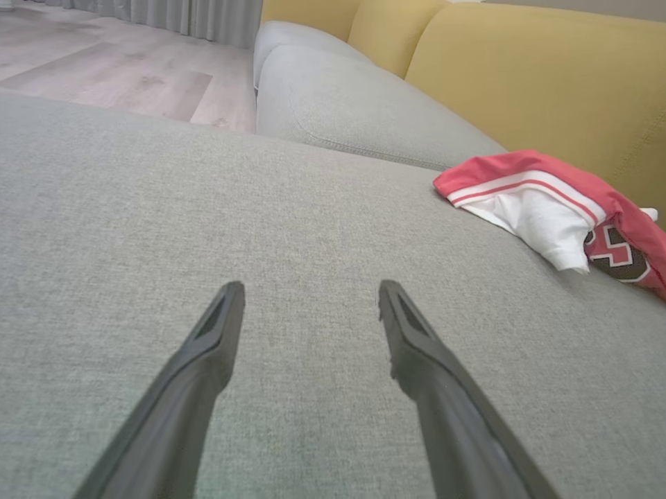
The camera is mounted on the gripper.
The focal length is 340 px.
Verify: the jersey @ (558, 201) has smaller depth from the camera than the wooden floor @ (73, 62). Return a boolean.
true
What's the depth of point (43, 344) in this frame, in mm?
122 mm
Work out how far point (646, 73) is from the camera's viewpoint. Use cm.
62.8 cm
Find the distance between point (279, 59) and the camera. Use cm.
115.0 cm
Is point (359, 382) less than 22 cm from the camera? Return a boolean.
true
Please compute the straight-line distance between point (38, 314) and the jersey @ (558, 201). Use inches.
13.7 in
